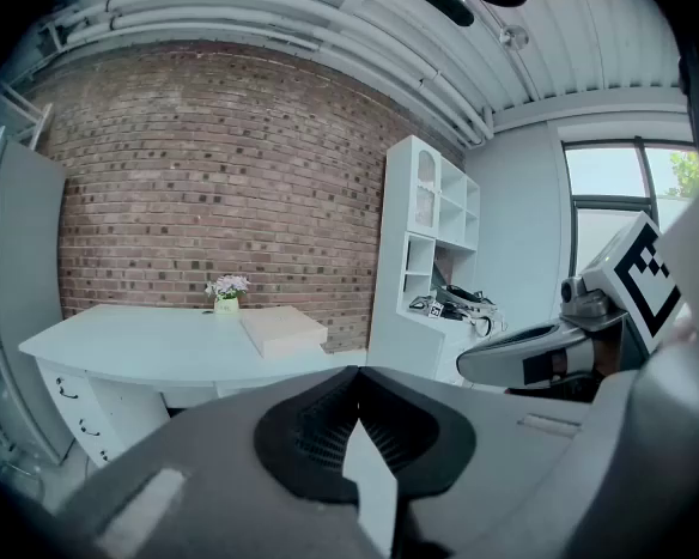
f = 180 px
depth gap the spot at pixel (x=412, y=362) vs the spot at pixel (x=315, y=350): 13.9 inches
camera range to the spot at pixel (x=299, y=341): 22.3 inches
nearer item, the spot at pixel (x=419, y=372) vs the spot at pixel (x=512, y=210): The spot at pixel (x=419, y=372)
the spot at pixel (x=307, y=129) camera distance: 36.5 inches
the spot at pixel (x=192, y=272) observed depth: 30.2 inches
3D dist the spot at pixel (x=315, y=350) to the spot at pixel (x=192, y=272): 30.4 inches
